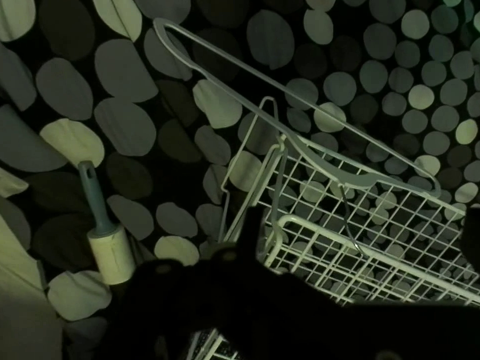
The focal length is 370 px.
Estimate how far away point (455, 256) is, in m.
0.74
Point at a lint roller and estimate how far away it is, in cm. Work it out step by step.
Position in the image: (110, 254)
Edges: (81, 161), (123, 284)
Size in pixels = √((123 − 81)² + (284 − 161)²) = 130 px
Physical size ≈ 23.1 cm
Distance from the camera = focal length × physical size / size in pixels = 370 × 23.1 / 130 = 65.7 cm
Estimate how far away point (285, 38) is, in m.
0.56
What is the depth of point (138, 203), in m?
0.66
